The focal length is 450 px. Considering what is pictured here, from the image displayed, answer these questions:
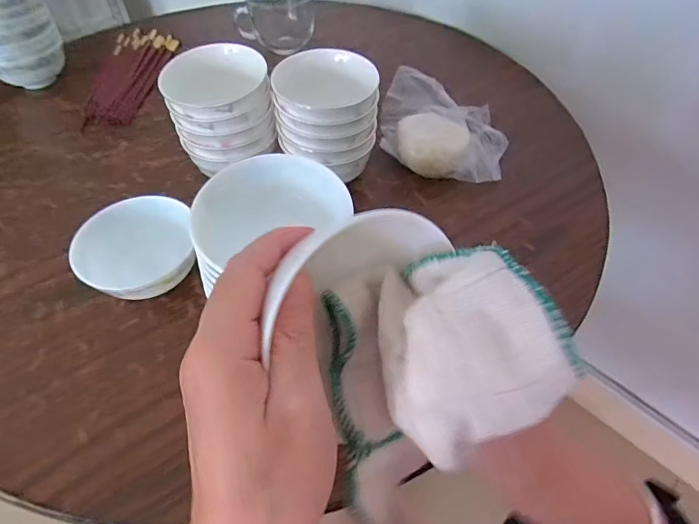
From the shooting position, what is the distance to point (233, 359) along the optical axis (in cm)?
16.8

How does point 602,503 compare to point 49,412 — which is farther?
point 49,412

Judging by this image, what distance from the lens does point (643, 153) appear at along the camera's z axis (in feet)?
2.339

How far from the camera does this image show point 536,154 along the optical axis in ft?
1.862

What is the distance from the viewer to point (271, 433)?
6.36 inches

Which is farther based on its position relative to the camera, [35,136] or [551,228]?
[35,136]

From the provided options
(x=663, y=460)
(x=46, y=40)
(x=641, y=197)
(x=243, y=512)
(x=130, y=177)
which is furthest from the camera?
(x=663, y=460)

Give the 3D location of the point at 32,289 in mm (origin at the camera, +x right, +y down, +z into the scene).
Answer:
(-314, 27, 445)

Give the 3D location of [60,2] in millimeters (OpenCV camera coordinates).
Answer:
(-839, -754, 1302)

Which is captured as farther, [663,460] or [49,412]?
[663,460]

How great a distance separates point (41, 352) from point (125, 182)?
0.731ft

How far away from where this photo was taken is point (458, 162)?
524 mm

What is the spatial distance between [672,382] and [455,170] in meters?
0.773

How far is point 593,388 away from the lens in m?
1.071

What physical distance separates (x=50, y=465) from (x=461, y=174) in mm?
477

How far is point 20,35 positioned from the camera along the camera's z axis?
1.956 feet

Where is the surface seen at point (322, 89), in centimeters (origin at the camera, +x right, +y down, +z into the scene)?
(-2.7, -17.1, 44.4)

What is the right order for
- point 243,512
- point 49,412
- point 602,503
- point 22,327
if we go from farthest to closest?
1. point 22,327
2. point 49,412
3. point 602,503
4. point 243,512

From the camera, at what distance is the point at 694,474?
100.9 centimetres

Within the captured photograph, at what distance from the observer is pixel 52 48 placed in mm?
635

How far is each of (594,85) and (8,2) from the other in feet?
2.759

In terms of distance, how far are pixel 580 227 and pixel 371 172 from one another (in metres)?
0.240

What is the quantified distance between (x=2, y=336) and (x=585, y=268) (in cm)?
57.0
